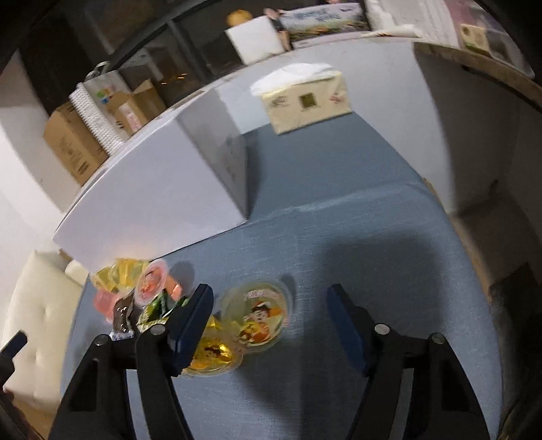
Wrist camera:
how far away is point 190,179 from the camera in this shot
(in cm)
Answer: 15.9 centimeters.
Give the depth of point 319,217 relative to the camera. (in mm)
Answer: 170 millimeters.
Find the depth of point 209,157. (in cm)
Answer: 15.6 centimeters.
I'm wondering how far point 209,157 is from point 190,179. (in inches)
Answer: 0.9 inches.
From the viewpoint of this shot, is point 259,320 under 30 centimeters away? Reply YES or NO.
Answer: YES.
